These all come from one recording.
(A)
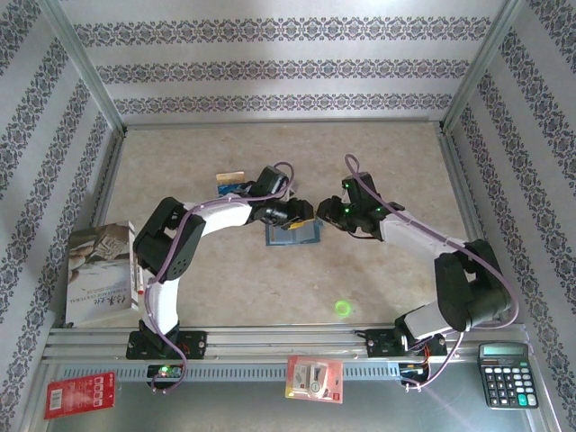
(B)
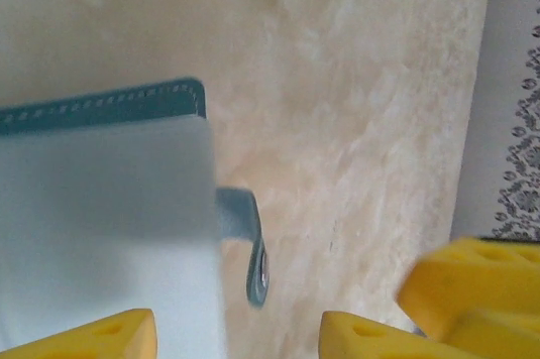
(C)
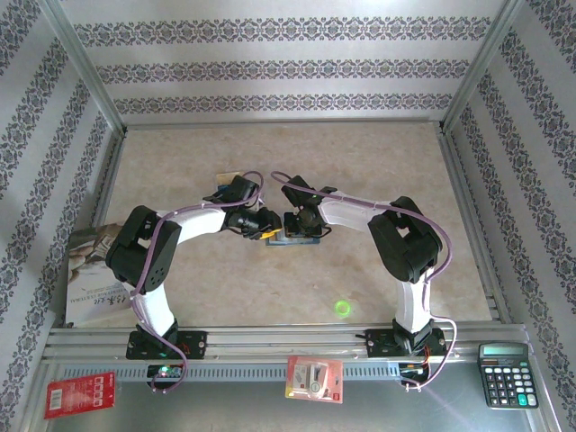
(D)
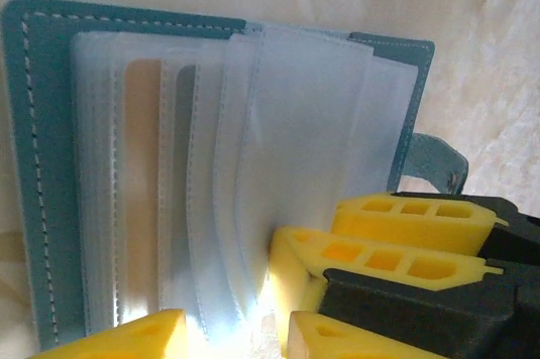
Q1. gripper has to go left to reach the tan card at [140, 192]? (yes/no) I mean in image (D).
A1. Yes

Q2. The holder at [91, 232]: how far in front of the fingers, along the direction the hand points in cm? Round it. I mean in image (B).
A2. 2 cm

